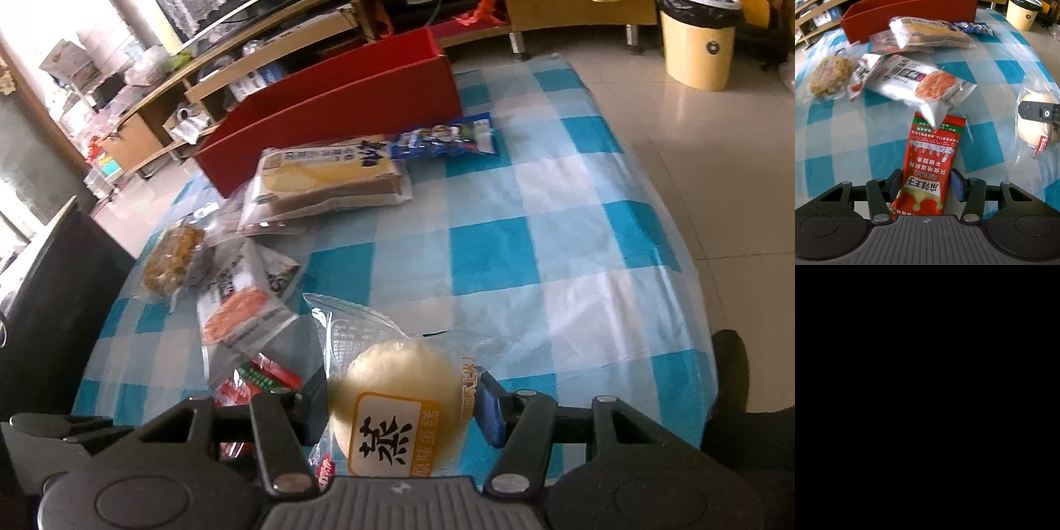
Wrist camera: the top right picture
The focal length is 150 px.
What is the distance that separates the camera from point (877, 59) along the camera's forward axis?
0.161m

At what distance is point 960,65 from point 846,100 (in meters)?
0.181

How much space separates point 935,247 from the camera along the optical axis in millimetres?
43

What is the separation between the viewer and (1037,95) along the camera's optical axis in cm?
11.9

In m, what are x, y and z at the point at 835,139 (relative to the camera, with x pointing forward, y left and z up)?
(0.179, 0.124, -0.009)

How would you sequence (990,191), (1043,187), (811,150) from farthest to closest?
(811,150), (1043,187), (990,191)

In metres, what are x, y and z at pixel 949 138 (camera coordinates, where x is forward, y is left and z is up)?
(0.146, -0.021, -0.006)

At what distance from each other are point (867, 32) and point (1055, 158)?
1.294ft

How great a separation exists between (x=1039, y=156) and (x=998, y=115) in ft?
0.278

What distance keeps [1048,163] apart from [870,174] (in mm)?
239

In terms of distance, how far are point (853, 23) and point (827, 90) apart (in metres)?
0.144

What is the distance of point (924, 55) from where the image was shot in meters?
0.224

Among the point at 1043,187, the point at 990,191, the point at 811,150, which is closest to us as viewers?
the point at 990,191

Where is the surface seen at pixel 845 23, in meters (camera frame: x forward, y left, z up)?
(0.200, 0.152, 0.208)

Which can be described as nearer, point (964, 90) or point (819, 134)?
point (964, 90)

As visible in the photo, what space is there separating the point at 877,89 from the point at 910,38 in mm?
84

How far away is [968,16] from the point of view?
0.839 feet

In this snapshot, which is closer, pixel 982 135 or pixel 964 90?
pixel 964 90

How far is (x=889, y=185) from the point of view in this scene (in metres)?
0.099

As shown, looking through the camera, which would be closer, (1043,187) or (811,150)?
(1043,187)

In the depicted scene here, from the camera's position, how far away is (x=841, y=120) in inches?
7.44

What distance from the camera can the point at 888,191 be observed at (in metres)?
0.093

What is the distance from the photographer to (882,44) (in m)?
0.189
